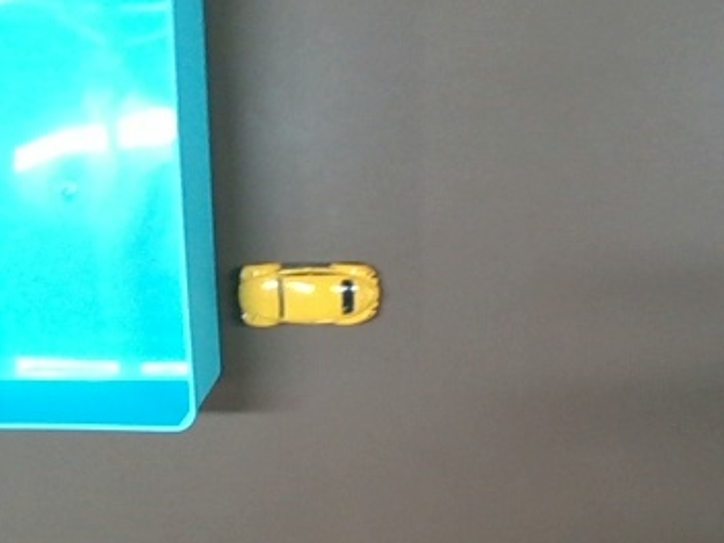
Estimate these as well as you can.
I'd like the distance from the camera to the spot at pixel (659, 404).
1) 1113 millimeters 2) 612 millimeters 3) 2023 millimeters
2
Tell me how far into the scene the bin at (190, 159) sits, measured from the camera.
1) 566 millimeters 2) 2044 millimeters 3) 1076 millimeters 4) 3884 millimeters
1
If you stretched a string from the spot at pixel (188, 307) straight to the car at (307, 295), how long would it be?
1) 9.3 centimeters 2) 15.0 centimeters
1
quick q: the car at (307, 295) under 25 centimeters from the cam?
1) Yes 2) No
2
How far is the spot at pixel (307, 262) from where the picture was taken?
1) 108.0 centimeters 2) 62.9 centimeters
2
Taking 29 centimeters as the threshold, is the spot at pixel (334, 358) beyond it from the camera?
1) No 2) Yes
2
